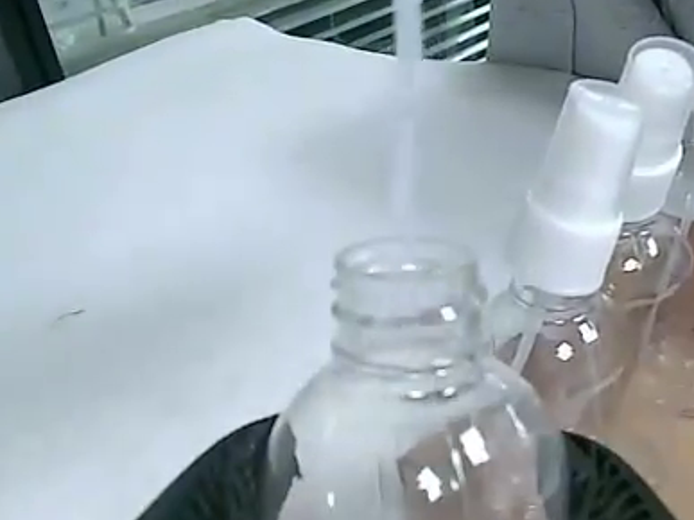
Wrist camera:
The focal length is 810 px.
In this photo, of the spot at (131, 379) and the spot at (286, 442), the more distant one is the spot at (131, 379).
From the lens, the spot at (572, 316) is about 18.6 centimeters away.
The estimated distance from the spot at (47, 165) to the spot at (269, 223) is 16.5 centimeters.
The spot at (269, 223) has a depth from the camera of 43.4 centimeters.
